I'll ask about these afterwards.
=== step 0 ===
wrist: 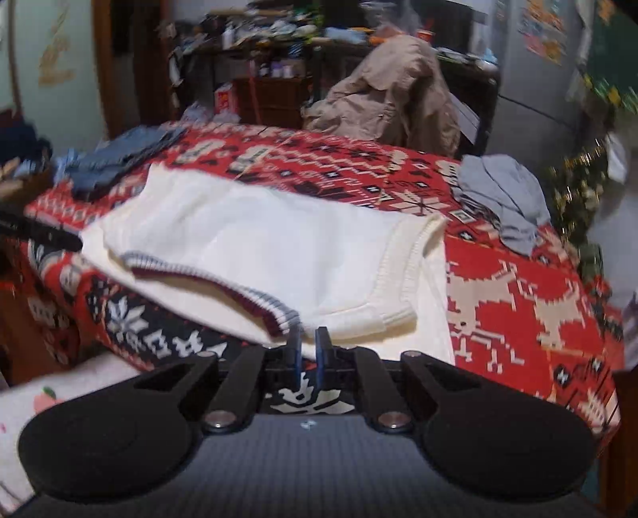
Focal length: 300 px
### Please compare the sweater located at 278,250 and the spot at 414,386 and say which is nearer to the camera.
The spot at 414,386

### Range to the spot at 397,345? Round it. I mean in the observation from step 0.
22cm

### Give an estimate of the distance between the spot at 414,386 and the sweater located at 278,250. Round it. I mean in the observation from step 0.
24cm

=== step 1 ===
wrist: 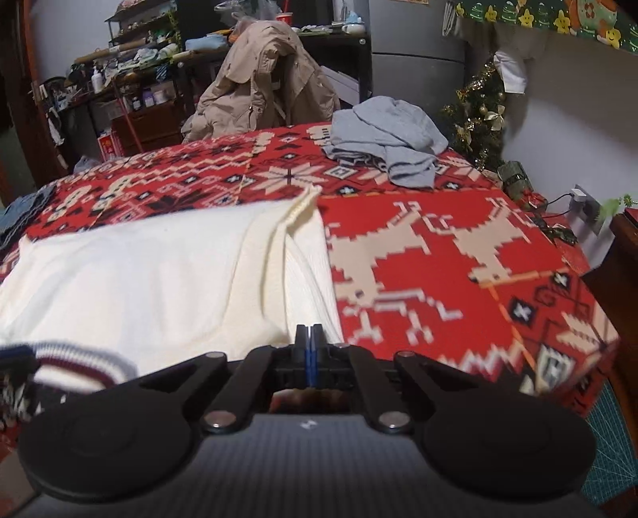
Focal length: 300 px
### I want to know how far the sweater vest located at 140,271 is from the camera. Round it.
22cm

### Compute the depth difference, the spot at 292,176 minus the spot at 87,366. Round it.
21cm

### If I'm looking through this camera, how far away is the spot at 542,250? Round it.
22cm

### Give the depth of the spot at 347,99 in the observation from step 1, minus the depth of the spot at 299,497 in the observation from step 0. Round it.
135cm

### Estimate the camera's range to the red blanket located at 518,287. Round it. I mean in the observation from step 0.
28cm

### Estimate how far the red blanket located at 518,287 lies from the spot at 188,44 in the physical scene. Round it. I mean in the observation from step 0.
254cm

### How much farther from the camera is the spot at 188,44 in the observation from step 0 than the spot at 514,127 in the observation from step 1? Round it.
75cm

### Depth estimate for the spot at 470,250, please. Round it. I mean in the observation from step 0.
33cm

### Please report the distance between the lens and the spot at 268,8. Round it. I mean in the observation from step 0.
154cm

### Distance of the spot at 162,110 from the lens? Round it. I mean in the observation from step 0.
199cm

